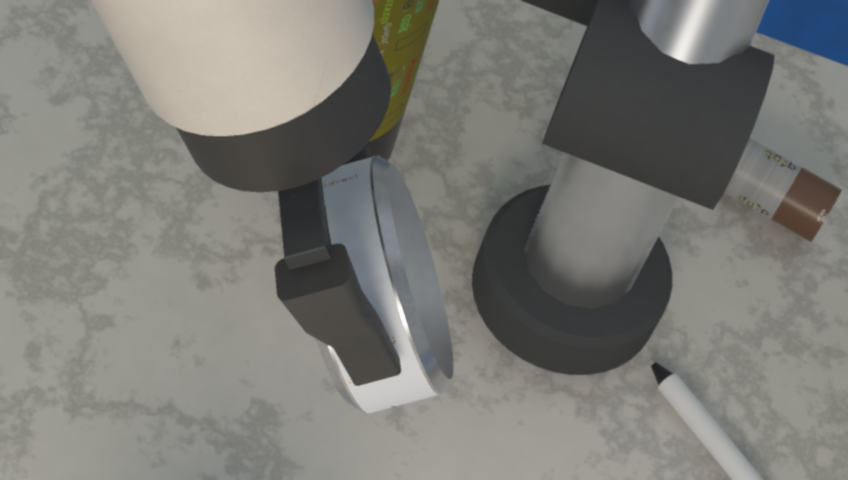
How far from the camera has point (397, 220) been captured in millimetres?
650

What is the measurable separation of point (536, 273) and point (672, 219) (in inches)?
4.72

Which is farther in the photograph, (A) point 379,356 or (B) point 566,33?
(B) point 566,33

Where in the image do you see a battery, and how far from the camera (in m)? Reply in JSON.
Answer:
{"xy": [782, 190], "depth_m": 1.045}

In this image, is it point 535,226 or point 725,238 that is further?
point 725,238

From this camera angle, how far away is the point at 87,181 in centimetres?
99.7

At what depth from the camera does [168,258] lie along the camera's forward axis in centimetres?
98.1

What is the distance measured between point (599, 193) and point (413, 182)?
163mm

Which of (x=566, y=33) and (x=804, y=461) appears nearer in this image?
(x=804, y=461)

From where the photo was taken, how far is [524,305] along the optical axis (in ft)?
3.164

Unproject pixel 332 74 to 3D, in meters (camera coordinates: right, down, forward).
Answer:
(-0.026, -0.047, 0.559)

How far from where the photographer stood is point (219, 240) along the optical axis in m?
0.993

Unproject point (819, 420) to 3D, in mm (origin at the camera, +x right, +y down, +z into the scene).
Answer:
(203, 93, 1003)

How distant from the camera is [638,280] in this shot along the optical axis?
3.236 ft

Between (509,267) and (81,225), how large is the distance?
0.708ft

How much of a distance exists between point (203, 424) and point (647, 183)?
242 millimetres

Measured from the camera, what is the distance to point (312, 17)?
0.544 metres

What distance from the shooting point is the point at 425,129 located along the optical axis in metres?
1.058
